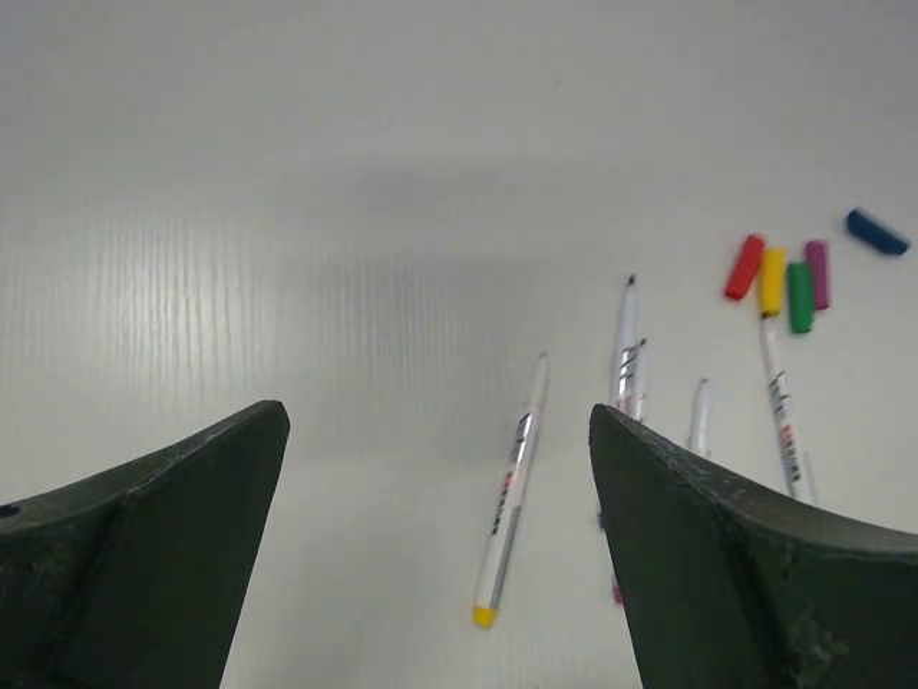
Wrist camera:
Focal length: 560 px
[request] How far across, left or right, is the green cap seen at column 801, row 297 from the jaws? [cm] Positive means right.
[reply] +20
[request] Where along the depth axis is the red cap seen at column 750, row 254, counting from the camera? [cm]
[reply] 33
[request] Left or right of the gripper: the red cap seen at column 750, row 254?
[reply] right
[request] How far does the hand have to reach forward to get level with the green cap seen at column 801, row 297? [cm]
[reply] 15
